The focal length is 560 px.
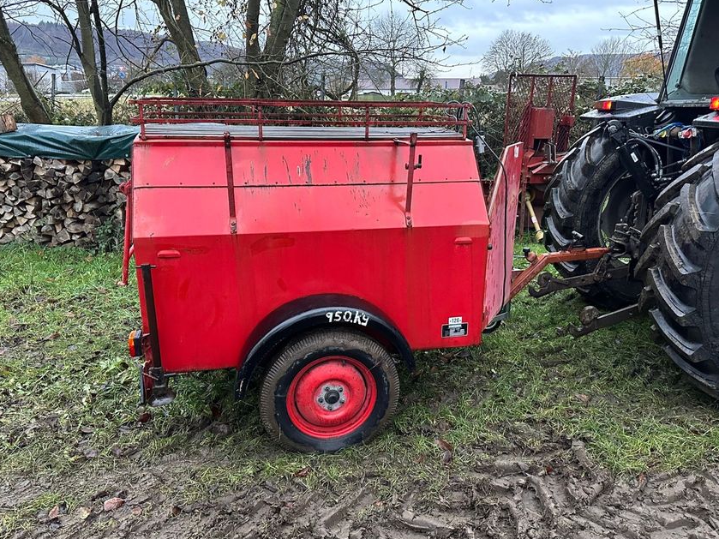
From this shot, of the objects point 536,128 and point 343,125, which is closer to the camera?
point 343,125

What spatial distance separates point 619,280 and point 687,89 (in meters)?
1.43

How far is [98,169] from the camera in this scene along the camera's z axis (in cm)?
619

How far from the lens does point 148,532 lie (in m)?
2.32

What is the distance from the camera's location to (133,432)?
9.82ft

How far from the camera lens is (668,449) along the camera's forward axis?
2.72 metres

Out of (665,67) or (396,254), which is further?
(665,67)

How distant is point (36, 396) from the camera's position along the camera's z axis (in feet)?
10.9

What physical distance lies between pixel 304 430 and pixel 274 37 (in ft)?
19.8

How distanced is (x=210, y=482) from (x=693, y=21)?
4183 mm

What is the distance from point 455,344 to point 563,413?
2.42ft

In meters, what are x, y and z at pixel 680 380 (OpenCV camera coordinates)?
(1.90, 0.66, 3.30)

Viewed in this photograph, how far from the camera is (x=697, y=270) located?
8.87ft

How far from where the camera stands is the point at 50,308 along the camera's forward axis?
465 centimetres

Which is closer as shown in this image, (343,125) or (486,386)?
(486,386)

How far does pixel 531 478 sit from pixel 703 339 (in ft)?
3.70

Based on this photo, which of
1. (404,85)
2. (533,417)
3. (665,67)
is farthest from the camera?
(404,85)

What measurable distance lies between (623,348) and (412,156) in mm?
2120

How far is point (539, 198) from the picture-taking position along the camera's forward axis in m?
6.88

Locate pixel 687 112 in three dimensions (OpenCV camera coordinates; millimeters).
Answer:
(2232, -1067, 3762)

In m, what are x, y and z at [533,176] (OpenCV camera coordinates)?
(2.07, -1.10, 6.60)

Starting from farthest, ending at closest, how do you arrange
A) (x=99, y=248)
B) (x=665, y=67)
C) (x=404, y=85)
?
1. (x=404, y=85)
2. (x=99, y=248)
3. (x=665, y=67)

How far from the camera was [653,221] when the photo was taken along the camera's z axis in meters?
2.95
